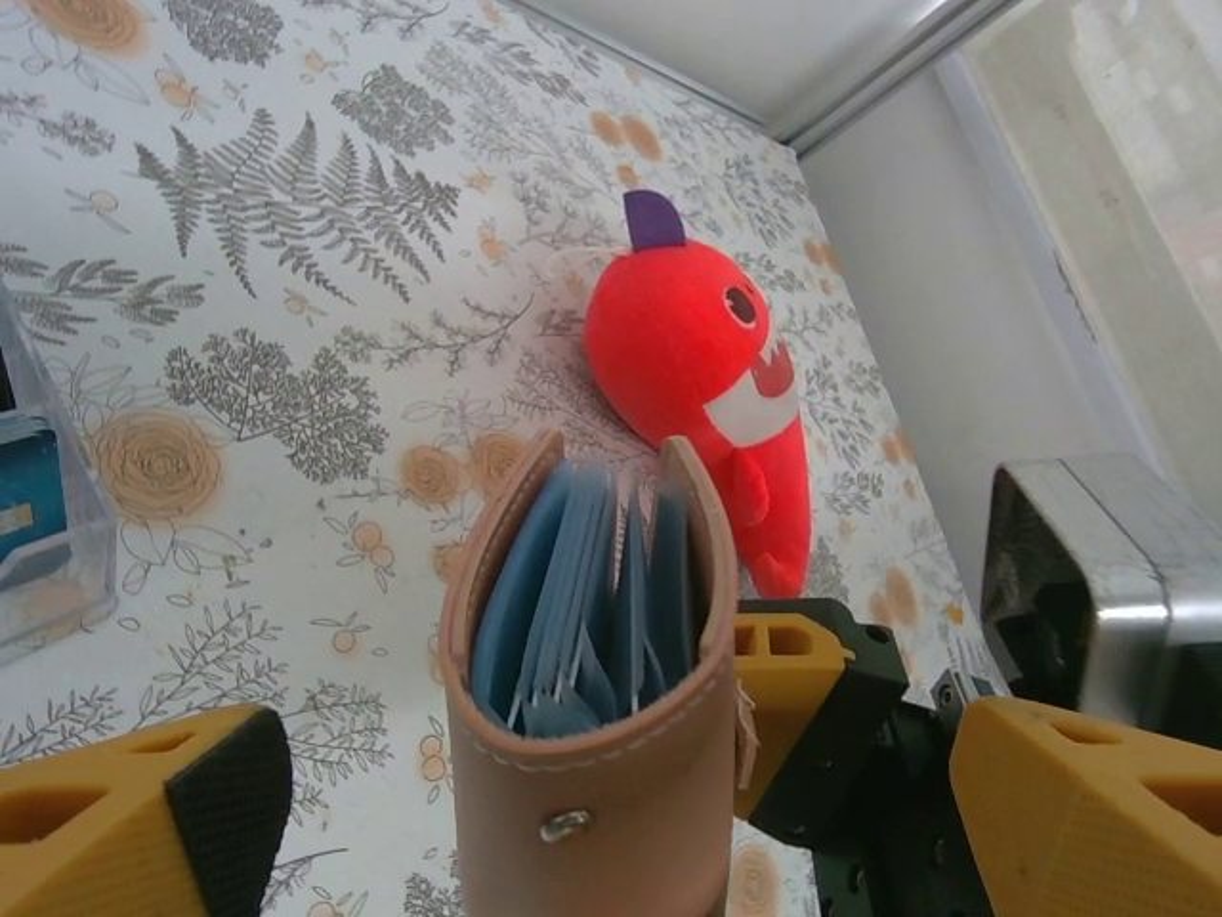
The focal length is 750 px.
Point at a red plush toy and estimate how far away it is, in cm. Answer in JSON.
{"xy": [690, 358], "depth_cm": 35.2}
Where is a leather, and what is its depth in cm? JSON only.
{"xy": [652, 774], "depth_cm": 8.8}
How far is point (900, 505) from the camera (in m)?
0.64
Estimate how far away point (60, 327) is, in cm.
25.0
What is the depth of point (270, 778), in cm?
9.0
